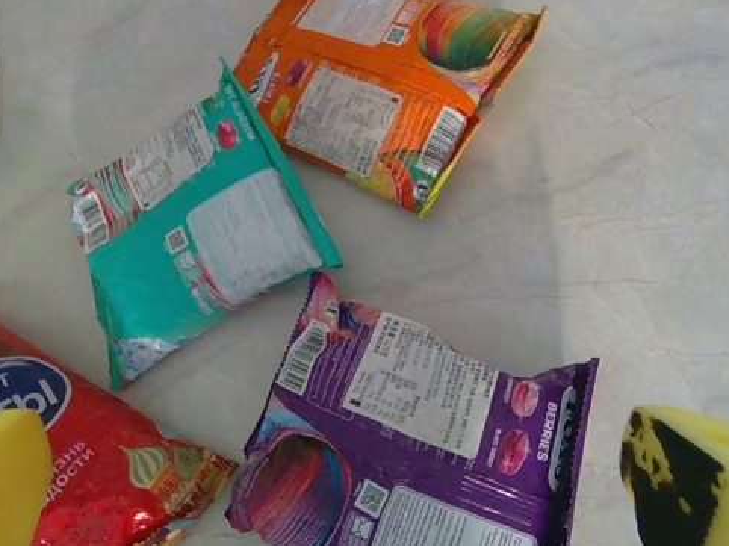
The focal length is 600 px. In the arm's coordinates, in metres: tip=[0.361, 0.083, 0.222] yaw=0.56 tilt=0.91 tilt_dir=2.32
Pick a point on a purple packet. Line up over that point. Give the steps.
Purple packet: pixel (437, 442)
Where the gripper would land: (430, 467)
Error right in the picture ~ 0.004 m
Error up in the picture ~ 0.010 m
Picture right, in the arm's axes = (cos(yaw), sin(yaw)) = (cos(0.56), sin(0.56)) = (0.847, 0.531)
Picture up, in the arm's axes = (-sin(yaw), cos(yaw)) = (-0.531, 0.847)
Move = error right * picture right + error up * picture up = 0.004 * (0.847, 0.531) + 0.010 * (-0.531, 0.847) = (-0.002, 0.011) m
Goal = tip + move = (0.361, 0.083) + (-0.002, 0.011) = (0.359, 0.094) m
Distance to move = sqrt((-0.002)**2 + 0.011**2) = 0.011 m
Lined up already (within 0.02 m)? 0.011 < 0.02, so yes
